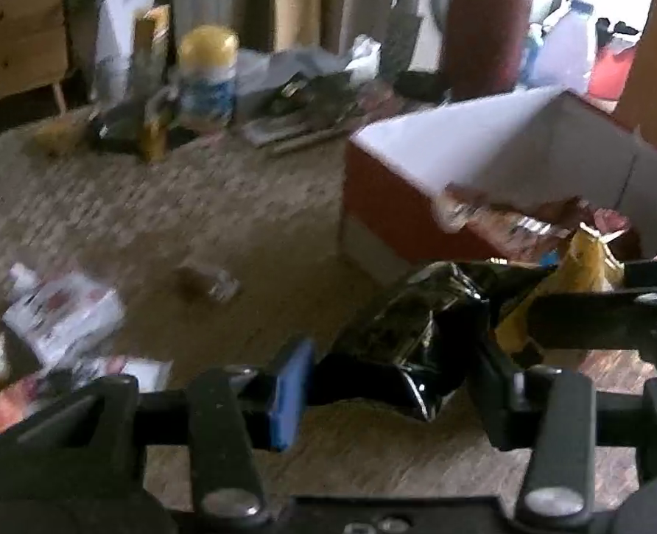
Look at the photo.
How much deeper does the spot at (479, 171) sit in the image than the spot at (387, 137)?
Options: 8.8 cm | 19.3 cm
8.8 cm
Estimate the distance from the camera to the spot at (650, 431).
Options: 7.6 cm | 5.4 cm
7.6 cm
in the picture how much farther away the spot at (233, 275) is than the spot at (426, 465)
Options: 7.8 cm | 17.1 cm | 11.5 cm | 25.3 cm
11.5 cm
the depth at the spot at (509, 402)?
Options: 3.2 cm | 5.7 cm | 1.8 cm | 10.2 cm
10.2 cm
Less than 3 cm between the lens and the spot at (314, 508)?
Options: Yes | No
No
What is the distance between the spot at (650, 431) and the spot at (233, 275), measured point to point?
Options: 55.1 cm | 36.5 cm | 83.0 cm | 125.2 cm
36.5 cm
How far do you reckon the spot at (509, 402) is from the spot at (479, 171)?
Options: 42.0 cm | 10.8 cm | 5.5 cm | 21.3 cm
42.0 cm
